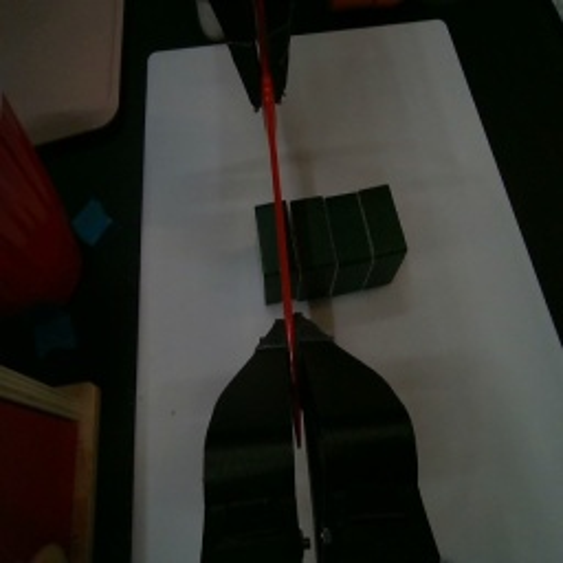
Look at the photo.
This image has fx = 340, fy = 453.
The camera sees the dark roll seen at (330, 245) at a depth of 20 cm.
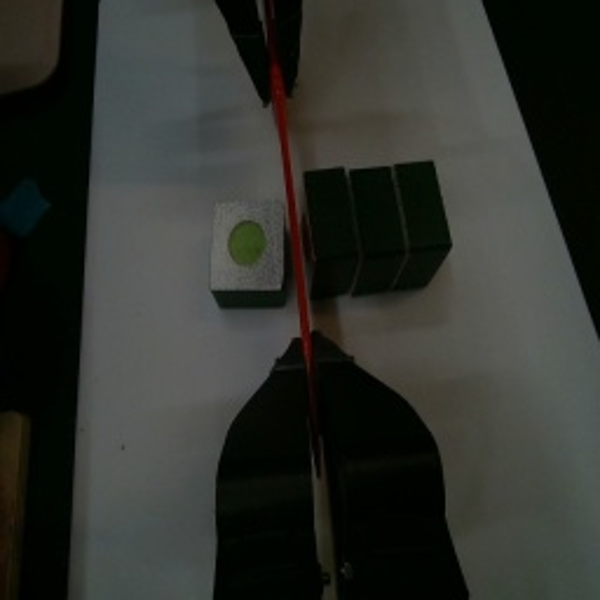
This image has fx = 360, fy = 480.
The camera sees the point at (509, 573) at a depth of 16 cm.
